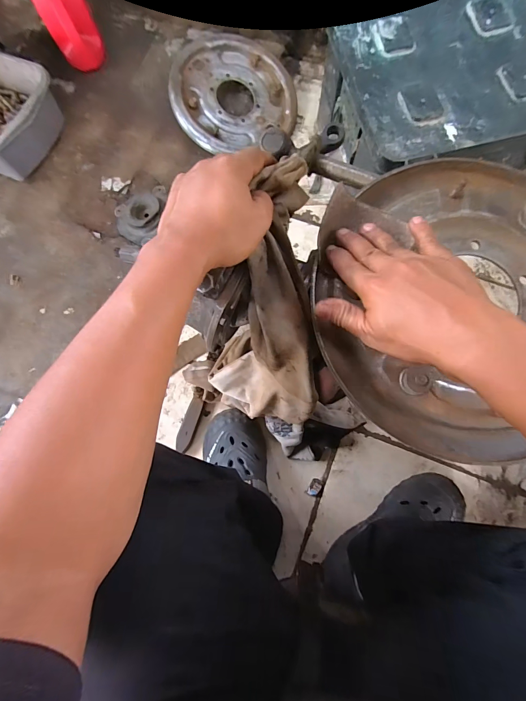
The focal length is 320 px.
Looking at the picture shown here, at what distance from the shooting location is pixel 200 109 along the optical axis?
2.373ft

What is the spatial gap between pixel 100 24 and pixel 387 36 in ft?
2.48

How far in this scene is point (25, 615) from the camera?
0.14 meters

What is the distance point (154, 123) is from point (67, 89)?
229 mm

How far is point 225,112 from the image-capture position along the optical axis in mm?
743

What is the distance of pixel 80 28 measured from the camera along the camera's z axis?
72.1 centimetres

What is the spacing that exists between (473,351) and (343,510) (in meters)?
0.50

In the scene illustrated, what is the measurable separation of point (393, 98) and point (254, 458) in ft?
2.18

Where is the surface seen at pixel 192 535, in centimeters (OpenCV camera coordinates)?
(-5.8, 15.2, 26.5)

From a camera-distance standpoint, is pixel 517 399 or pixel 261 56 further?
pixel 261 56

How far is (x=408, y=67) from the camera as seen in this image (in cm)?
55.5

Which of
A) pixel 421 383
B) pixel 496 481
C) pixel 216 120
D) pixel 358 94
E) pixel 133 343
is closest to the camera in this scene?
pixel 133 343

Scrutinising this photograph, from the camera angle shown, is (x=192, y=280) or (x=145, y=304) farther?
(x=192, y=280)

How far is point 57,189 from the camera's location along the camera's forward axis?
0.76 meters

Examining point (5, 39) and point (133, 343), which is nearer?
point (133, 343)

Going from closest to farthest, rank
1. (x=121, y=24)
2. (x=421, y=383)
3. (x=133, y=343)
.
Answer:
(x=133, y=343), (x=421, y=383), (x=121, y=24)

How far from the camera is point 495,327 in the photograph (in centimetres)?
20.8

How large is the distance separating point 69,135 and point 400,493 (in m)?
1.07

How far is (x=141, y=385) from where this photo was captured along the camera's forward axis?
0.20m

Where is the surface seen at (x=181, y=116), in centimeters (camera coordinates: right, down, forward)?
(-18.0, -51.6, 71.0)

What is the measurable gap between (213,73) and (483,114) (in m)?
0.57

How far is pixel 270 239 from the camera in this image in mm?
302

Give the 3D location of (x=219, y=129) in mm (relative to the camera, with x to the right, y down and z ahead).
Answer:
(-99, -505, 736)
